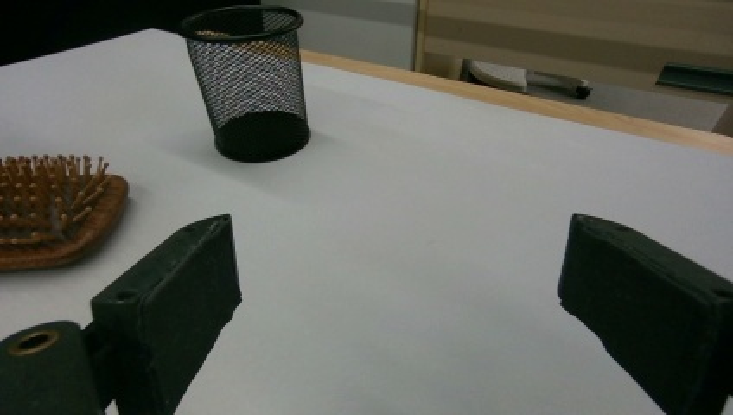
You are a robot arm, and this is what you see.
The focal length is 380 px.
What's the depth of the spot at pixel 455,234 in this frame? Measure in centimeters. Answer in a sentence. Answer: It's roughly 23.9 cm from the lens.
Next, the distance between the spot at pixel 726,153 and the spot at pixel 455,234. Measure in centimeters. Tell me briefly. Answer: Looks like 32.4 cm.
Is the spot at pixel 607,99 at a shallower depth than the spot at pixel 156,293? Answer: no
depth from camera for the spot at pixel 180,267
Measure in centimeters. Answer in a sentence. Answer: It's 7.1 cm away.
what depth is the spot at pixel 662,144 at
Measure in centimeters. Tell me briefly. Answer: Approximately 32.9 cm.
